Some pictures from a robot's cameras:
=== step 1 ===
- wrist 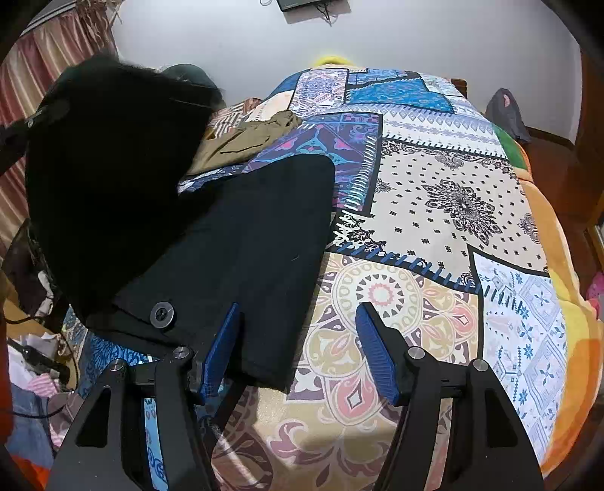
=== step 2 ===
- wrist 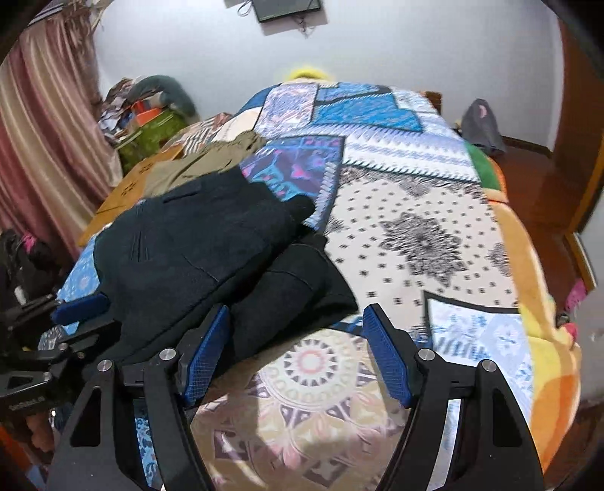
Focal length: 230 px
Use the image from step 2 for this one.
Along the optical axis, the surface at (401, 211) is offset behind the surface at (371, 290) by 8.6 cm.
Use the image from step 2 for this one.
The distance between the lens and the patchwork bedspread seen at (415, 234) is 21.9 cm.
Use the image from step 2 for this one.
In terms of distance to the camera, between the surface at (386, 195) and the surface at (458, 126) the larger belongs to the surface at (458, 126).
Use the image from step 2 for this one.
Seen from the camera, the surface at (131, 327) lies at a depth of 10.9 cm.
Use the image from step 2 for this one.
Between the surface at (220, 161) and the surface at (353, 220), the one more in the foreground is the surface at (353, 220).
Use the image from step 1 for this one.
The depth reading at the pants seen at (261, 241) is 15.4 cm.
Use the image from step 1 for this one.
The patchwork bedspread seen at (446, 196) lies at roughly 21.0 cm from the camera.
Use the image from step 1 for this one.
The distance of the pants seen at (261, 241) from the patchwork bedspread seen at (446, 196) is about 20.3 cm.
